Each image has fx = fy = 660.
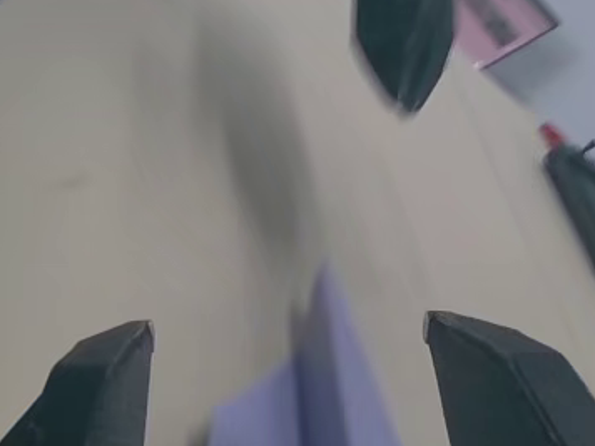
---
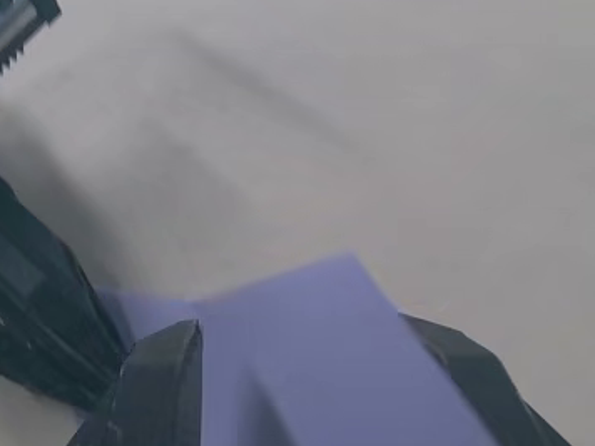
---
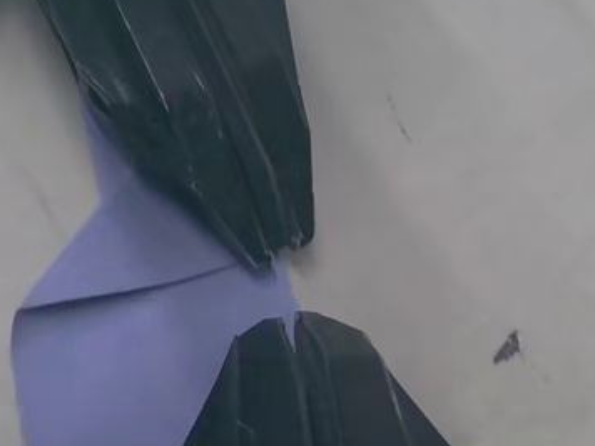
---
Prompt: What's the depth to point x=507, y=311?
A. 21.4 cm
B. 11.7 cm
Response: B. 11.7 cm

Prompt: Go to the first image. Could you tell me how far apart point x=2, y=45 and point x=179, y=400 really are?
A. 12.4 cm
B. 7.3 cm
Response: A. 12.4 cm

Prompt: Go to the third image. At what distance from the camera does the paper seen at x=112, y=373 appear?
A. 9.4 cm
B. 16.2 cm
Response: A. 9.4 cm

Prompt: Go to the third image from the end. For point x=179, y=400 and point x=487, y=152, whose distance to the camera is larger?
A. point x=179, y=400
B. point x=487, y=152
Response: B. point x=487, y=152

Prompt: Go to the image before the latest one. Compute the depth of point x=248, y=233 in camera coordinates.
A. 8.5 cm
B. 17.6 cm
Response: B. 17.6 cm

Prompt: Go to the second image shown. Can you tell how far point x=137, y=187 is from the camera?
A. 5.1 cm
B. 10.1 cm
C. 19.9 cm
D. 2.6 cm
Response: C. 19.9 cm

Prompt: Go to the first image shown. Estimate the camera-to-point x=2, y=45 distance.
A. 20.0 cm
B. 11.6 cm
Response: A. 20.0 cm

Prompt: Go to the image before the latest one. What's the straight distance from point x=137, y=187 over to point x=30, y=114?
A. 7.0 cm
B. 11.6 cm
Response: A. 7.0 cm

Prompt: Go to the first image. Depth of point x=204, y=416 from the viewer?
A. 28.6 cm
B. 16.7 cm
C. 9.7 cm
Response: B. 16.7 cm

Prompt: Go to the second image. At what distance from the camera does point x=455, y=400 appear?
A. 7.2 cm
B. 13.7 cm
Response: A. 7.2 cm

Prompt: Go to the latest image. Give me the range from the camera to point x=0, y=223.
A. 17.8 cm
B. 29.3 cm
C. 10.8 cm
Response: C. 10.8 cm

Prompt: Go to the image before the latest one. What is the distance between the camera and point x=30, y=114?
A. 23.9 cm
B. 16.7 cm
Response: A. 23.9 cm

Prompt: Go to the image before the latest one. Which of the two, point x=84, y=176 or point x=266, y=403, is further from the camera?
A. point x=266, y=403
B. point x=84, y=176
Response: B. point x=84, y=176

